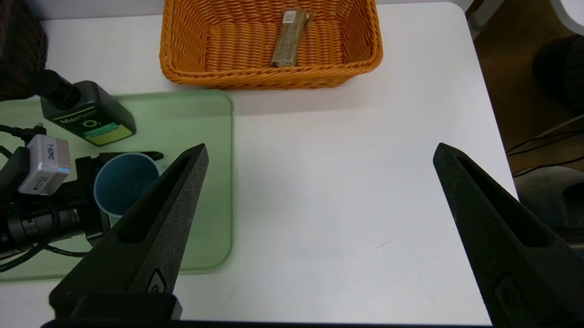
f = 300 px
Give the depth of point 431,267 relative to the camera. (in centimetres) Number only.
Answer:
39.0
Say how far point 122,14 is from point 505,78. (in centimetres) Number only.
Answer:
154.5
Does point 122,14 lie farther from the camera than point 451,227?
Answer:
yes
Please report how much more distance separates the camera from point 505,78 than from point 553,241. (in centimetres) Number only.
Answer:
129.1
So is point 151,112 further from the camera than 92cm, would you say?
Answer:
no
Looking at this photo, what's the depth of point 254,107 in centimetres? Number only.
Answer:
46.7
